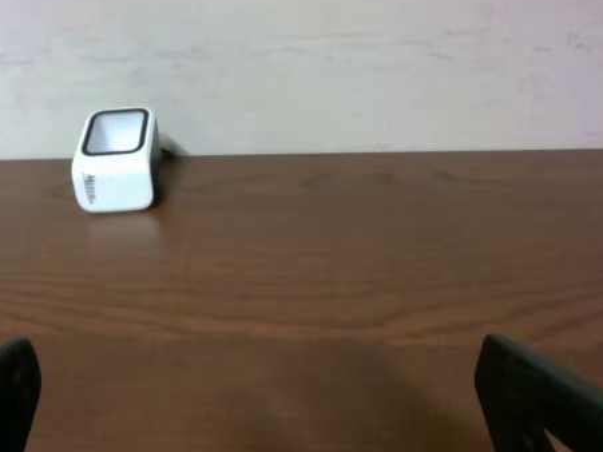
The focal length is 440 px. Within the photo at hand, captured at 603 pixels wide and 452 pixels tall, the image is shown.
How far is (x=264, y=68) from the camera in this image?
556 millimetres

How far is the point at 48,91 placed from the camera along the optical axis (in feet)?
1.847

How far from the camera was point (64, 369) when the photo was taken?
11.63 inches

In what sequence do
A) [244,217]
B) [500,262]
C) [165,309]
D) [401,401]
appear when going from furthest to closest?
1. [244,217]
2. [500,262]
3. [165,309]
4. [401,401]

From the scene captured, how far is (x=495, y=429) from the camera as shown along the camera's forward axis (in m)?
0.095

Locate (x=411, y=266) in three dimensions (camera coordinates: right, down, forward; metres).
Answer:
(0.094, 0.036, 0.393)

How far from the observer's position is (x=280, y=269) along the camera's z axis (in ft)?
1.284

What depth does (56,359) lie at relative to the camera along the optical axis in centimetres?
30.3

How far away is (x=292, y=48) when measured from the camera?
54.2 cm

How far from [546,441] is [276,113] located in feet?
1.782

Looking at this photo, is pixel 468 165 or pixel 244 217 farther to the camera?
pixel 468 165

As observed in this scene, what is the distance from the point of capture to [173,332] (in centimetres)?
32.6

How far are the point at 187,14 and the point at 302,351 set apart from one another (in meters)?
0.432

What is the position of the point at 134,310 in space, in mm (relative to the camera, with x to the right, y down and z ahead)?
(-138, 70, 346)

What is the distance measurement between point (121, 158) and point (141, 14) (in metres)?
0.208

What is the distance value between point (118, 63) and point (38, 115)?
0.148 meters

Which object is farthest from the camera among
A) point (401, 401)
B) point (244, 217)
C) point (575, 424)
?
point (244, 217)

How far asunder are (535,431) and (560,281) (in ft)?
1.096

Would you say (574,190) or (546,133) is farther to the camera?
(546,133)

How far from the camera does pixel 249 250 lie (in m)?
0.416

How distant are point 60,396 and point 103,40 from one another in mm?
452

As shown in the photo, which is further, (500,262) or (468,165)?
(468,165)

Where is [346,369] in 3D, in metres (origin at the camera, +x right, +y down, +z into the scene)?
(0.030, 0.097, 0.300)
